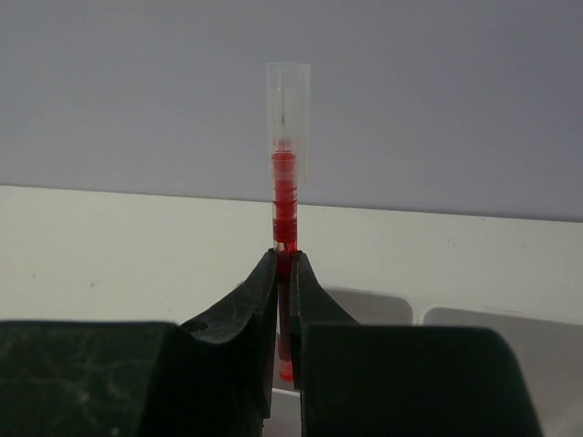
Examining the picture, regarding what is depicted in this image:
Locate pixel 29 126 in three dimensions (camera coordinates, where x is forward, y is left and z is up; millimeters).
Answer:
(440, 336, 112)

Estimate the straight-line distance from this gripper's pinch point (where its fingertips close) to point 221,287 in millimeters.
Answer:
230

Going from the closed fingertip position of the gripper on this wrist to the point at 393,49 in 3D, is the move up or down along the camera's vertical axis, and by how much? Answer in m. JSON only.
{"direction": "up", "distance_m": 0.153}

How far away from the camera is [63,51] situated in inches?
13.93

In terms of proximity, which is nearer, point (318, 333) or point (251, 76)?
point (318, 333)

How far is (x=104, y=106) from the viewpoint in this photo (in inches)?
15.44

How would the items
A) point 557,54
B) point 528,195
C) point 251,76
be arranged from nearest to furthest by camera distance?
point 557,54 → point 251,76 → point 528,195

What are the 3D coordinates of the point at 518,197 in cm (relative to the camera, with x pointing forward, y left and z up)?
(36.2, -22.4, 1.9)

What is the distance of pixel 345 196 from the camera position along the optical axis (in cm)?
41.1

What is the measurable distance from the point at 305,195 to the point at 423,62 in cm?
19.3

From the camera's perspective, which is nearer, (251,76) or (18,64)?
(251,76)

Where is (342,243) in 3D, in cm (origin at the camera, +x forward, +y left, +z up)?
(38.4, -4.6, -3.0)

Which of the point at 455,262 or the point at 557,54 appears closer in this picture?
the point at 557,54

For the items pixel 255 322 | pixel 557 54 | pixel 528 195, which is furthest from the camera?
pixel 528 195

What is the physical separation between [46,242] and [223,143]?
262 mm

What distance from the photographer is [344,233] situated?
1.294ft

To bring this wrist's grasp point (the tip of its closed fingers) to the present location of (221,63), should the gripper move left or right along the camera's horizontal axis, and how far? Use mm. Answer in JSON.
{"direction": "left", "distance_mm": 66}

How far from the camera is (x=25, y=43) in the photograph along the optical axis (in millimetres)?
356

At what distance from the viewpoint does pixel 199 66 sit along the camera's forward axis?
334 millimetres

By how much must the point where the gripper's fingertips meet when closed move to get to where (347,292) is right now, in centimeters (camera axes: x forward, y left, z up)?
(3.5, -3.0, -2.1)

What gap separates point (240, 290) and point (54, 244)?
442mm

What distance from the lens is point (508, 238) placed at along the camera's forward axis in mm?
363

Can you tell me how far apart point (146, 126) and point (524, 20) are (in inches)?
14.43

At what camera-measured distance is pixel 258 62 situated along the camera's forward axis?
0.319 m

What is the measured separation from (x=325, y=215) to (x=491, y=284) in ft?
0.604

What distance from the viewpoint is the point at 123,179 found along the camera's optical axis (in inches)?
18.68
